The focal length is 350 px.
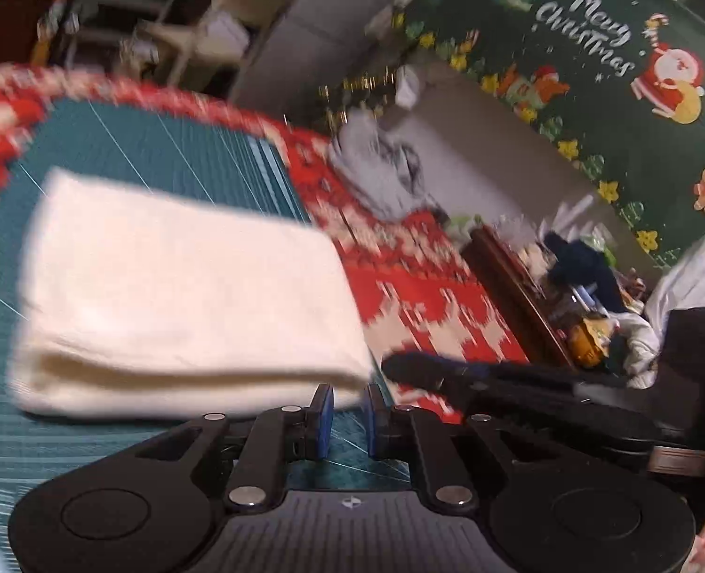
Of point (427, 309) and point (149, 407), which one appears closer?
point (149, 407)

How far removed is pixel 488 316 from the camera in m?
0.475

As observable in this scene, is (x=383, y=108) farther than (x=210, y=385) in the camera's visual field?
Yes

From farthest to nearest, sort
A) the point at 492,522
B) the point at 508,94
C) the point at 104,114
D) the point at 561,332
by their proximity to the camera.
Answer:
the point at 508,94 → the point at 561,332 → the point at 104,114 → the point at 492,522

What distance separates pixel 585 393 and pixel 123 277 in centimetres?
23.5

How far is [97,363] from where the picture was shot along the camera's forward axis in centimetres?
11.1

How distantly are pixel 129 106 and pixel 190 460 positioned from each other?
415 millimetres

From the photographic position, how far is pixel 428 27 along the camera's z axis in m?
1.130

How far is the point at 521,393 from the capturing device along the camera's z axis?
130 mm

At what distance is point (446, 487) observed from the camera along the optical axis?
5.9 cm

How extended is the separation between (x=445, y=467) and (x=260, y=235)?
0.623ft

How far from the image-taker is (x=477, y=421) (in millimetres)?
90

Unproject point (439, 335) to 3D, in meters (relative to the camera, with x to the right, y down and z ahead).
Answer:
(0.091, 0.051, 0.355)

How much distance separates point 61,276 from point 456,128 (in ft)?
4.723

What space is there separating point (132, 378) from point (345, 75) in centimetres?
187.4

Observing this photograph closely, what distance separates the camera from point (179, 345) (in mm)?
141

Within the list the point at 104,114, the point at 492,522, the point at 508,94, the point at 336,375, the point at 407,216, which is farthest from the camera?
the point at 508,94

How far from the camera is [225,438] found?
3.24 inches

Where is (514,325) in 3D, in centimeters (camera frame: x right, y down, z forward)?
(39.7, 9.1, 79.1)

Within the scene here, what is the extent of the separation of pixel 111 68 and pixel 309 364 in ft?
5.940

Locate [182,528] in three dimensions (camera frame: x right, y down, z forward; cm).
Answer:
(-2.9, 4.1, 4.4)

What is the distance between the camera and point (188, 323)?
0.497 feet

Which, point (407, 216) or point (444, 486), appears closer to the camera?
point (444, 486)
